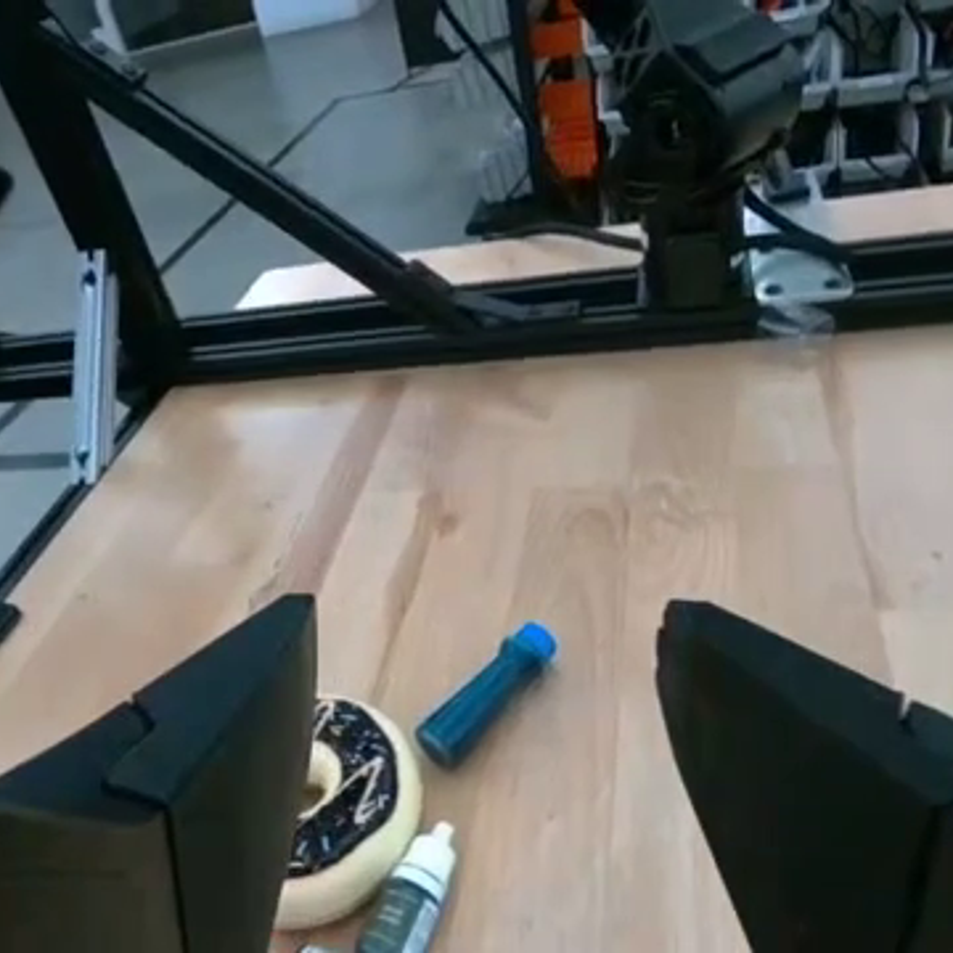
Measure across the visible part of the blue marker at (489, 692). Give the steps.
Actual size ≈ 6.5 cm
Edges: (429, 753), (549, 634)
Size in the image = √((549 − 429)² + (753 − 634)²) = 169 px
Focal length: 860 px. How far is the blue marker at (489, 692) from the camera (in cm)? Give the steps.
Depth = focal length × actual size ÷ size in the image = 860 × 6.5 ÷ 169 = 33.1 cm
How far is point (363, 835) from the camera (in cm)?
26.9
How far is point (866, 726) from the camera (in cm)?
6.9
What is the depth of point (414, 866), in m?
0.268
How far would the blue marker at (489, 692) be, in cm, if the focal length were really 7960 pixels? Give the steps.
Depth = focal length × actual size ÷ size in the image = 7960 × 6.5 ÷ 169 = 306.2 cm
